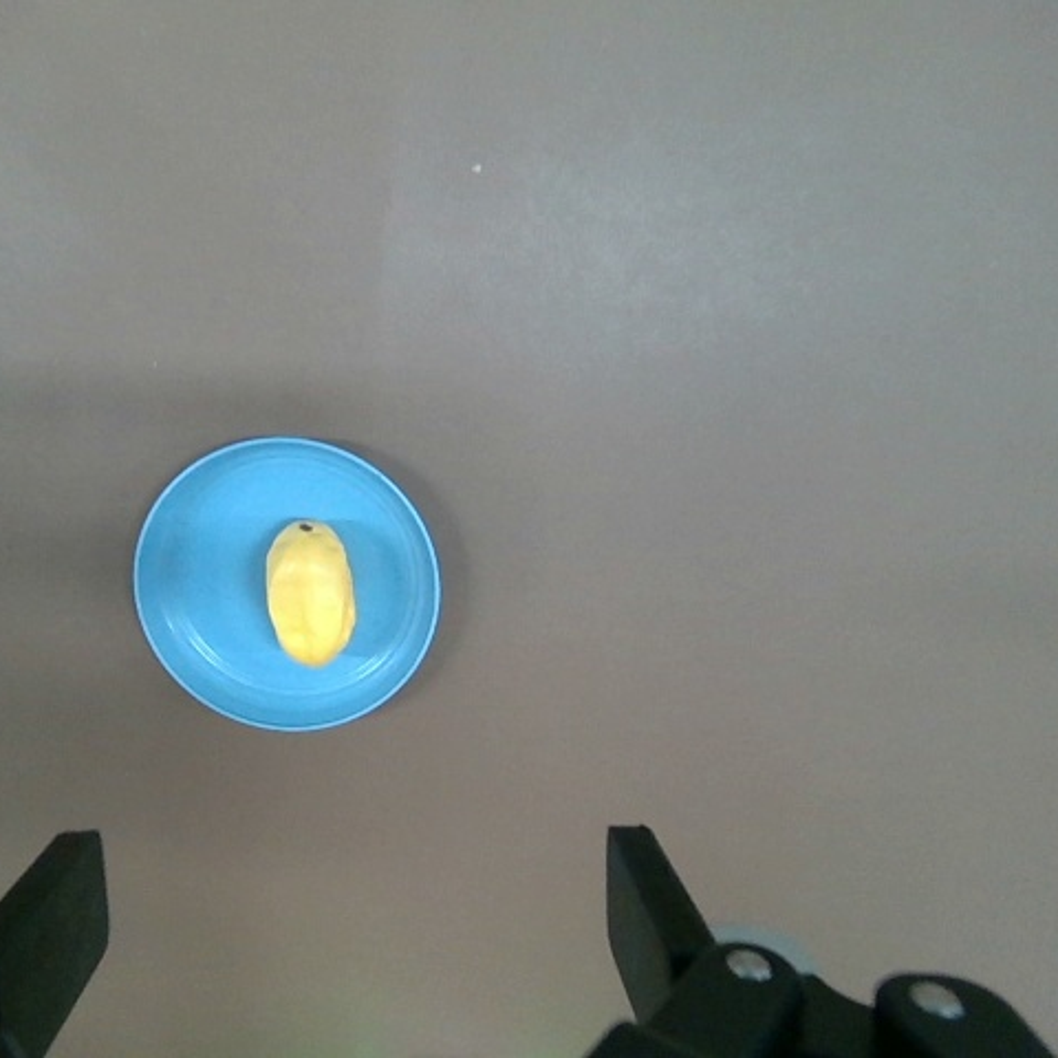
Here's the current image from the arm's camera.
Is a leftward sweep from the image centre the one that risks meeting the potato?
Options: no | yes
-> yes
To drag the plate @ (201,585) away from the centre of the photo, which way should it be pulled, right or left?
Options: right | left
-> left
